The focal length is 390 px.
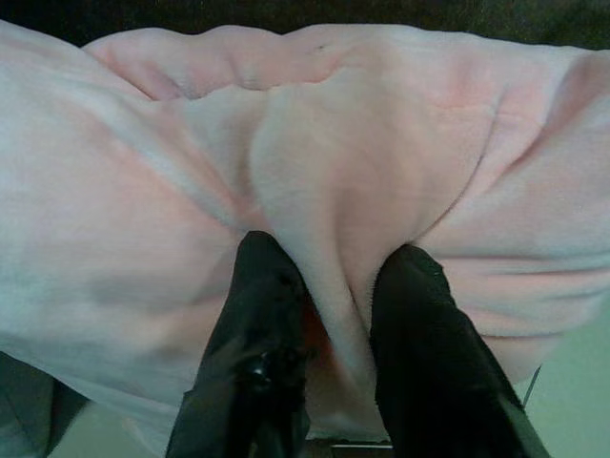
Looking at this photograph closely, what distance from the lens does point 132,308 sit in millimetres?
98

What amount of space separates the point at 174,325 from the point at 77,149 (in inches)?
2.02

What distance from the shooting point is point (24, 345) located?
0.103 m

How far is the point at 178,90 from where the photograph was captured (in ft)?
0.367

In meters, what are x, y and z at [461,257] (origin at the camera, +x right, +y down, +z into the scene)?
(0.039, 0.008, 0.096)

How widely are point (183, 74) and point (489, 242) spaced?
95mm

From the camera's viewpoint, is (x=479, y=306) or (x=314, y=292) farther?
(x=479, y=306)

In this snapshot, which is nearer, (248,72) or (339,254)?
(339,254)

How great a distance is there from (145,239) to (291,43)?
65 millimetres

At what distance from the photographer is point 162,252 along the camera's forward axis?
9.5cm

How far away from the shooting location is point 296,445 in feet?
0.220

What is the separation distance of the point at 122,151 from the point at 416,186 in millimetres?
74

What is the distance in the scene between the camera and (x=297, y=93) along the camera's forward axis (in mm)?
87

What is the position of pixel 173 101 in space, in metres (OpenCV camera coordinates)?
(-0.036, -0.034, 0.104)

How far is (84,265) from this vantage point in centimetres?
9.4

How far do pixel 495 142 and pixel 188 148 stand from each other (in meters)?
0.078

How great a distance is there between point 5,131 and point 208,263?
0.061m

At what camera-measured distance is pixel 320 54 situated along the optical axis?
3.95 inches

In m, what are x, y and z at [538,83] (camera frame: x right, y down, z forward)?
(0.061, -0.038, 0.101)

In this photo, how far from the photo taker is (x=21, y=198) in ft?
0.304
